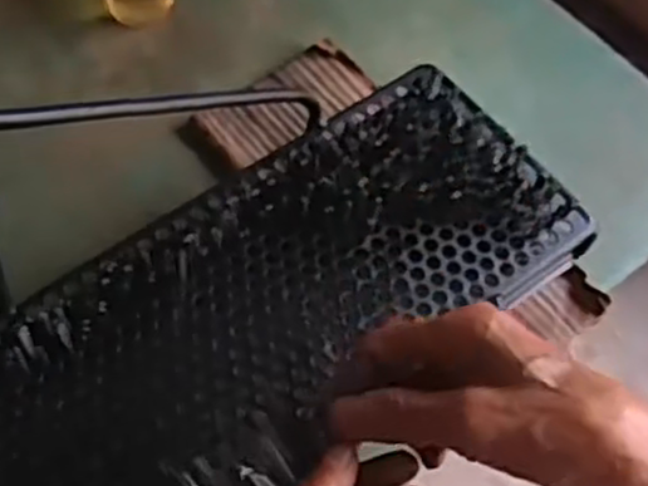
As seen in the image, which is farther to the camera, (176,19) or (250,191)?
(176,19)

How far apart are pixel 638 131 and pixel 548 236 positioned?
0.604 ft

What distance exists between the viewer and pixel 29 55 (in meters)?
0.61

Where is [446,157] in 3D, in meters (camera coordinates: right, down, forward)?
(0.068, -0.048, 0.529)

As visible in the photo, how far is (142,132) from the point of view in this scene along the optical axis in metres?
0.59

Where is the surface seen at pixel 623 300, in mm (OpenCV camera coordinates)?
(391, 77, 1261)

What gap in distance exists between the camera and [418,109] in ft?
1.77

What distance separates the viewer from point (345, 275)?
0.49 m

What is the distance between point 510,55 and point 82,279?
0.37 meters

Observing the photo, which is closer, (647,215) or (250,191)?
(250,191)

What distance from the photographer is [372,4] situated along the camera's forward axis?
27.16 inches

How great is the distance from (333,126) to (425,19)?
19.4 centimetres

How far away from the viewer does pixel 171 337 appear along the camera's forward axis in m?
0.46

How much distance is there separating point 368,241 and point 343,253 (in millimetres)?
16

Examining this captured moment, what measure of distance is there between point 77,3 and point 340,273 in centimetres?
30.6

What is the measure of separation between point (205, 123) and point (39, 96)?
0.379 feet

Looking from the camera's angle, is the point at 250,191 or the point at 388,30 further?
the point at 388,30

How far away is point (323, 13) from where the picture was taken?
67.3 cm

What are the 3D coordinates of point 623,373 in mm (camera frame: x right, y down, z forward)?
(384, 171, 1238)

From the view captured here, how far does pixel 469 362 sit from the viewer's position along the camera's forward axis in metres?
0.37

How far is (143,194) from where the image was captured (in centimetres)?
56.0
